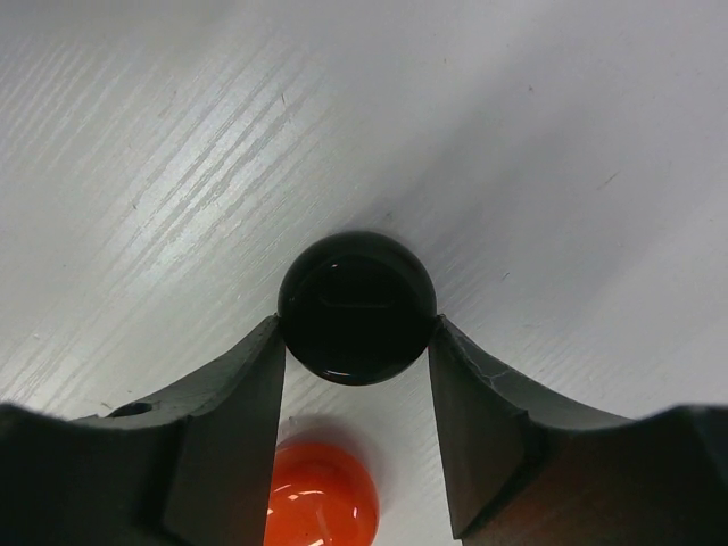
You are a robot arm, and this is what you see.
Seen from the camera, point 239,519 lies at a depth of 8.7 cm.
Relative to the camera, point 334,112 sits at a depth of 13.4 cm.
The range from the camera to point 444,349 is 11.9 cm.
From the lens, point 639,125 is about 13.6 cm away.
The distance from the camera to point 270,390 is 11.4 cm.
